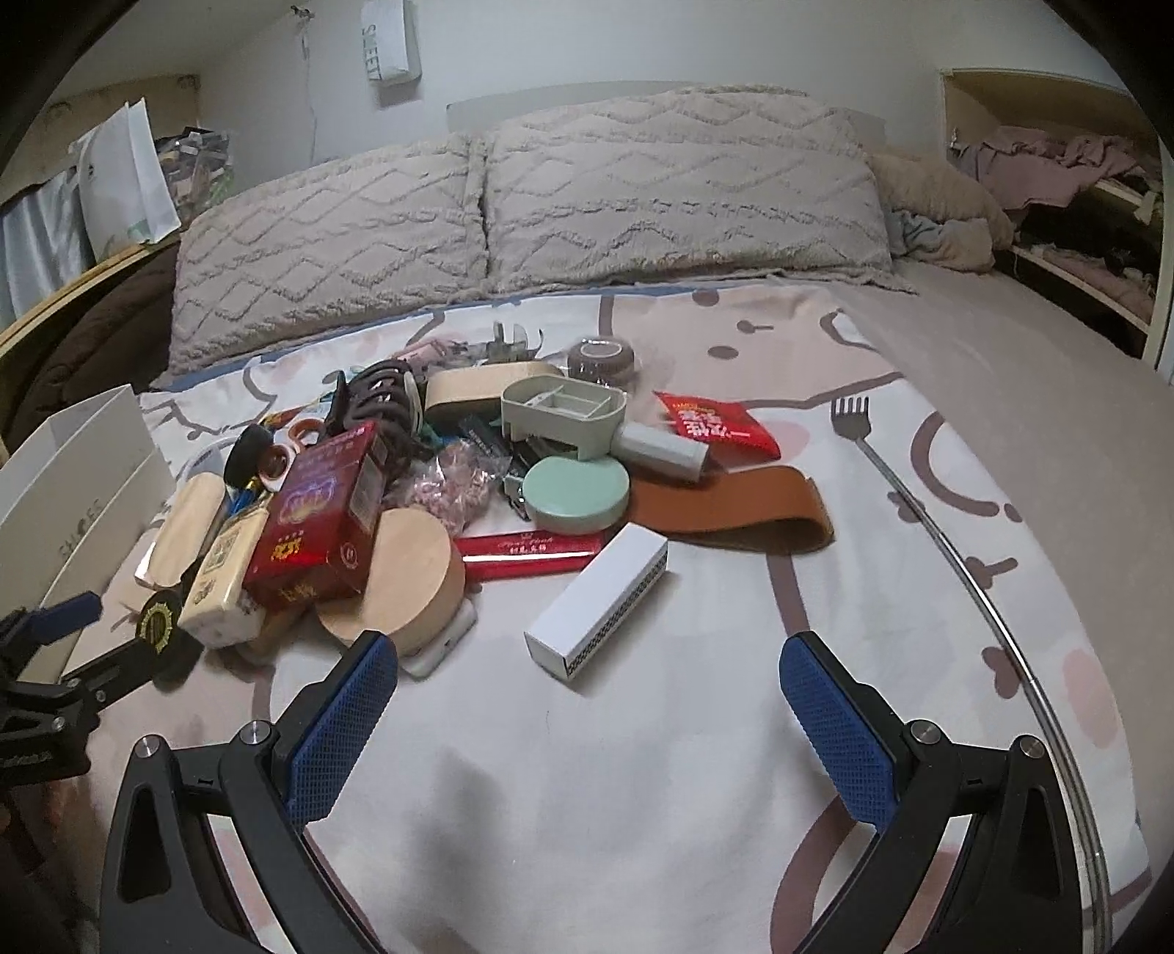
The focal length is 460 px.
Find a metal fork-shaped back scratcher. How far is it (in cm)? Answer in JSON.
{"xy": [918, 514], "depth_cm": 18.1}
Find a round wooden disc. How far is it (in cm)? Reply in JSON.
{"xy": [400, 577], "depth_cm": 16.6}
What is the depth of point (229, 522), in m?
0.187
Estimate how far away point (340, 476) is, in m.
0.178
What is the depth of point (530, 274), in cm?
57.9
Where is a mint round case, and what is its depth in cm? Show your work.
Pixel: (577, 489)
Endpoints: (522, 495), (629, 495)
Apparent size = 629 - 522 = 107 px
Physical size ≈ 4.8 cm
Distance = focal length × physical size / apparent size = 460 × 4.8 / 107 = 20.6 cm
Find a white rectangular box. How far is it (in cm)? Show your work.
Pixel: (599, 602)
Endpoints: (575, 578), (623, 620)
Apparent size = √((623 - 575)² + (620 - 578)²) = 64 px
Physical size ≈ 2.3 cm
Distance = focal length × physical size / apparent size = 460 × 2.3 / 64 = 16.5 cm
